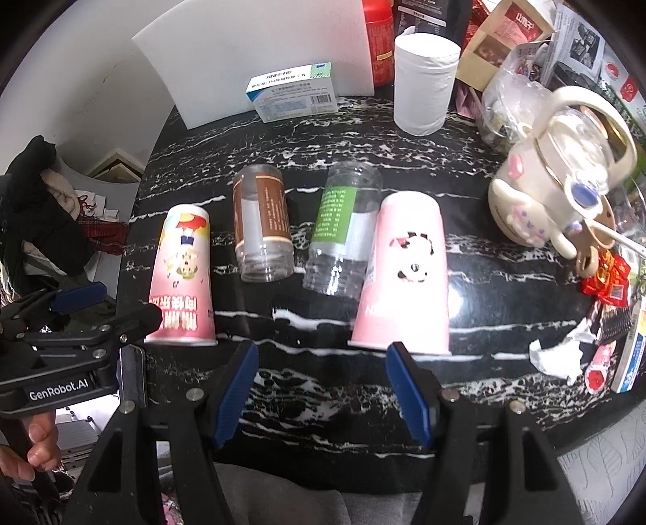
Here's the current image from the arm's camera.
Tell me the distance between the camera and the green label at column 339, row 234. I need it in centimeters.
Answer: About 21.3 cm
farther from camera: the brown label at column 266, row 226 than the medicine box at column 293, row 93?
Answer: No
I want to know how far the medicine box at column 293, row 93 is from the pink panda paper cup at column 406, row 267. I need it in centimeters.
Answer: About 28.6 cm
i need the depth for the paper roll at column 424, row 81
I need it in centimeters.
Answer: About 18.8 cm
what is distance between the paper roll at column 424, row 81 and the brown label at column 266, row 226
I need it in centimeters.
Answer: About 23.8 cm
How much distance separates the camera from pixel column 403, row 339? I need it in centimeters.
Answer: About 16.6 cm
